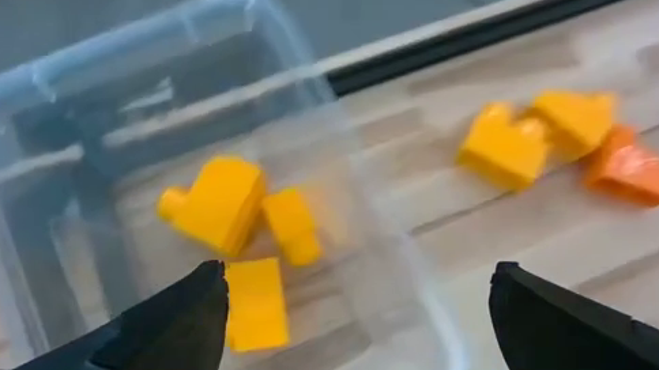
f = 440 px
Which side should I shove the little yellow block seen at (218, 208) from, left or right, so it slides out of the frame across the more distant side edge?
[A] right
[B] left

[B] left

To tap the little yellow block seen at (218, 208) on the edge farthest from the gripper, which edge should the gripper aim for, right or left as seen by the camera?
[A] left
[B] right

[A] left

